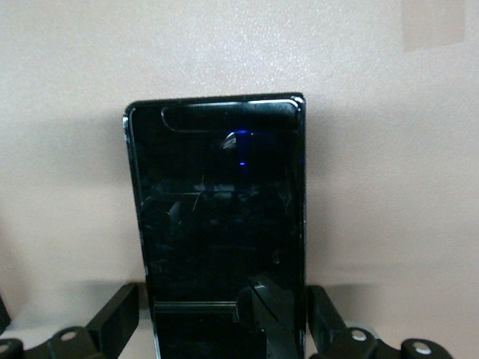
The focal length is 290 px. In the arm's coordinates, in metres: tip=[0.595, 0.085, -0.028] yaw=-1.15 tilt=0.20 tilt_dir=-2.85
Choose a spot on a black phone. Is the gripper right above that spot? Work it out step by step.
Black phone: pixel (221, 224)
Where the gripper would land: (223, 292)
Offset right in the picture ≈ 0.003 m
Offset up in the picture ≈ 0.056 m
Picture right, in the arm's axes = (cos(yaw), sin(yaw)) = (cos(-1.15), sin(-1.15)) = (0.408, -0.913)
Picture up, in the arm's axes = (-sin(yaw), cos(yaw)) = (0.913, 0.408)
Move = offset right × picture right + offset up × picture up = 0.003 × (0.408, -0.913) + 0.056 × (0.913, 0.408) = (0.052, 0.020) m
Target = tip + move = (0.595, 0.085) + (0.052, 0.020) = (0.647, 0.105) m
Length of the move = √(0.052² + 0.020²) = 0.056 m
Lined up (within 0.02 m)? 0.056 ≥ 0.02, so no
